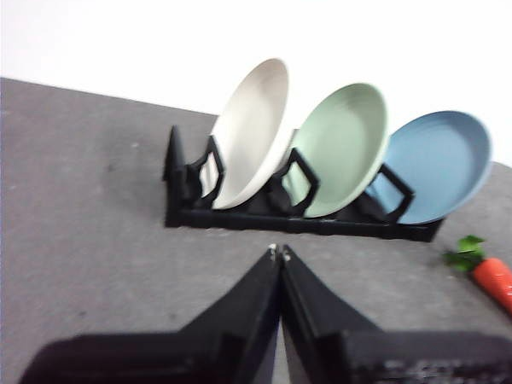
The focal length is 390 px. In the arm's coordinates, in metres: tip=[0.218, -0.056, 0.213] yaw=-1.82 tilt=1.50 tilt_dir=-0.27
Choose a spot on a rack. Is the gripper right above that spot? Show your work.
Rack: at (257, 220)
Spot straight below the gripper: below the picture
Error right in the picture ≈ 0.019 m
Error up in the picture ≈ 0.324 m
Picture right, in the arm's axes = (cos(yaw), sin(yaw)) = (cos(-1.82), sin(-1.82)) = (-0.247, -0.969)
Picture up, in the arm's axes = (-sin(yaw), cos(yaw)) = (0.969, -0.247)
Move = error right × picture right + error up × picture up = 0.019 × (-0.247, -0.969) + 0.324 × (0.969, -0.247) = (0.309, -0.098) m
Target = tip + move = (0.218, -0.056) + (0.309, -0.098) = (0.527, -0.154) m
Distance to move = √(0.309² + (-0.098)²) = 0.324 m
Lined up (within 0.02 m)? 0.324 ≥ 0.02, so no
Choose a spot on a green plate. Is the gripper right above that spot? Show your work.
Green plate: at (340, 149)
Spot straight below the gripper: below the picture
Error right in the picture ≈ 0.112 m
Error up in the picture ≈ 0.414 m
Picture right, in the arm's axes = (cos(yaw), sin(yaw)) = (cos(-1.82), sin(-1.82)) = (-0.247, -0.969)
Picture up, in the arm's axes = (-sin(yaw), cos(yaw)) = (0.969, -0.247)
Move = error right × picture right + error up × picture up = 0.112 × (-0.247, -0.969) + 0.414 × (0.969, -0.247) = (0.374, -0.211) m
Target = tip + move = (0.218, -0.056) + (0.374, -0.211) = (0.592, -0.267) m
Distance to move = √(0.374² + (-0.211)²) = 0.429 m
Lined up (within 0.02 m)? 0.429 ≥ 0.02, so no
